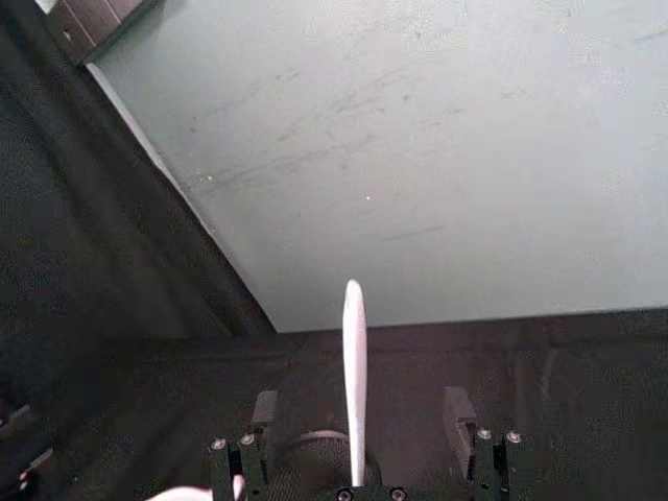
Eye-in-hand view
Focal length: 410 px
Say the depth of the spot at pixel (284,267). 94 cm
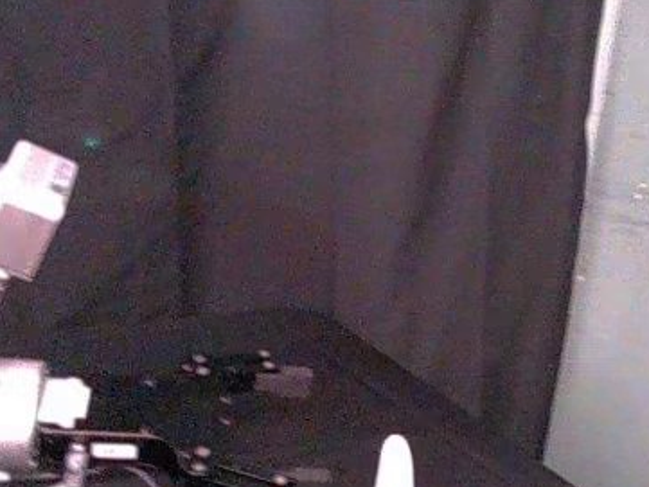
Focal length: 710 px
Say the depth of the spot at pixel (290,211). 87 cm
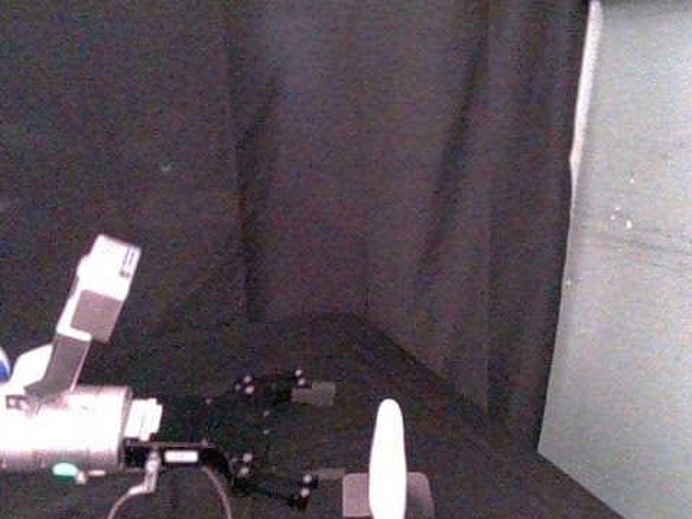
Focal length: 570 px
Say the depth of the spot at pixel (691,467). 74 cm
